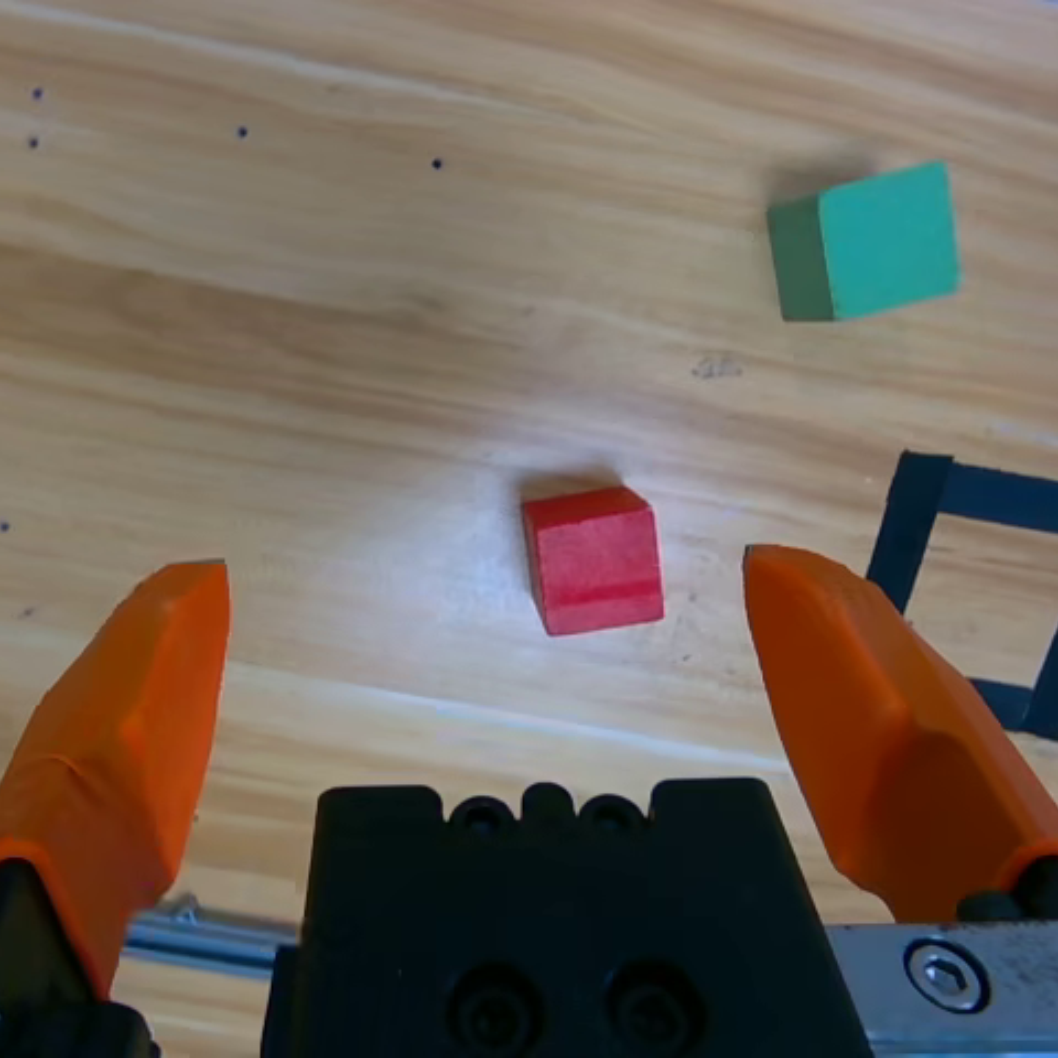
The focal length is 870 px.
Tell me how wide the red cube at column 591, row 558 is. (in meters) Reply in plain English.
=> The red cube at column 591, row 558 has a width of 0.044 m.
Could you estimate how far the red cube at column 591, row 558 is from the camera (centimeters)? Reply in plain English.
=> Seen from the camera, the red cube at column 591, row 558 lies at a depth of 28.7 cm.
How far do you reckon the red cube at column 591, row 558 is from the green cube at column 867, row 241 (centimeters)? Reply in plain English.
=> The vector from the red cube at column 591, row 558 to the green cube at column 867, row 241 has a length of 13.0 cm.
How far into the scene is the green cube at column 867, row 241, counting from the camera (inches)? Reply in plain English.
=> The green cube at column 867, row 241 is at a depth of 10.4 in.
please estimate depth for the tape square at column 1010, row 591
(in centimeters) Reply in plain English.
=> The camera is separated from the tape square at column 1010, row 591 by 33.5 cm.
